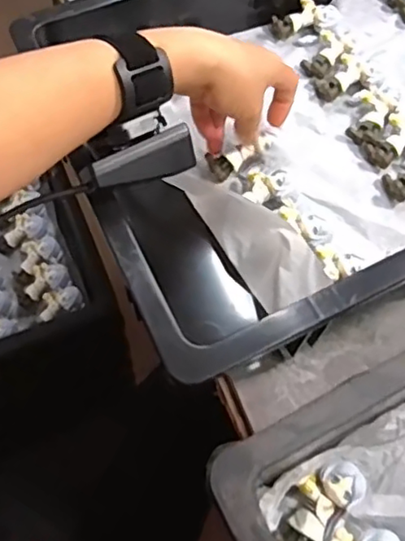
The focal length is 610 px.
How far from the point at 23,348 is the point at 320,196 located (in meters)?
0.334

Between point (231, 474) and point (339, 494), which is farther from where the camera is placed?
point (339, 494)

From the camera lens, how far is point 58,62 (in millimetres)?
299

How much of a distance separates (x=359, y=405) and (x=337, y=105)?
28.9 cm

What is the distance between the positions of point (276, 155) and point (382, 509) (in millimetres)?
260

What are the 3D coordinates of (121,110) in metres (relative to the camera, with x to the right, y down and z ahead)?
(-0.046, -0.091, 0.332)

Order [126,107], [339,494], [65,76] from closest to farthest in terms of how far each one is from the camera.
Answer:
[65,76]
[126,107]
[339,494]

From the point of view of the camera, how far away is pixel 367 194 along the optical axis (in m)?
0.493

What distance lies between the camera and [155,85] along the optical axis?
33.2cm

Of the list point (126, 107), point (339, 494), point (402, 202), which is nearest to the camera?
point (126, 107)

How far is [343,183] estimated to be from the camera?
0.495 metres

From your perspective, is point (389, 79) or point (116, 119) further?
point (389, 79)

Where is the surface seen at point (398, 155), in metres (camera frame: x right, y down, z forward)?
(0.160, -0.096, 0.496)

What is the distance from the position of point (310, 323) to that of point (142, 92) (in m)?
0.161

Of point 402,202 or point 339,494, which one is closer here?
point 339,494

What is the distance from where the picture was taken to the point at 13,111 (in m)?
0.281

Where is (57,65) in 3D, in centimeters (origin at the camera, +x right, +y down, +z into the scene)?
(-7.5, -10.5, 29.7)

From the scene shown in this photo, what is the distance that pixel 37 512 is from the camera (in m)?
0.578

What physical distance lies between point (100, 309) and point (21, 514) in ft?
0.632

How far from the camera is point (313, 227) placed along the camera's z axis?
44.8 cm

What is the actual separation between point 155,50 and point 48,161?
0.087 metres

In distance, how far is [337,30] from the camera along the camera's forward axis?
547 millimetres

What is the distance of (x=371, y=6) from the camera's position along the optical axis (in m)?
0.584
